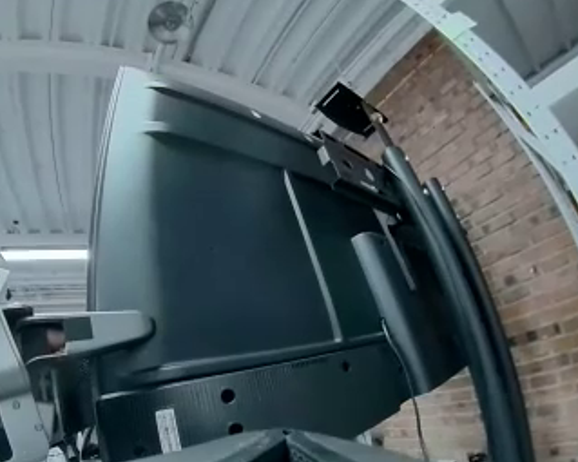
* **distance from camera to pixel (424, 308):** 510 mm
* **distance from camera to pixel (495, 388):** 388 mm
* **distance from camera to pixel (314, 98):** 2078 mm
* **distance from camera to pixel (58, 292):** 3203 mm
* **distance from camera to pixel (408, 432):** 1110 mm
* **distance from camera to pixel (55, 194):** 2061 mm
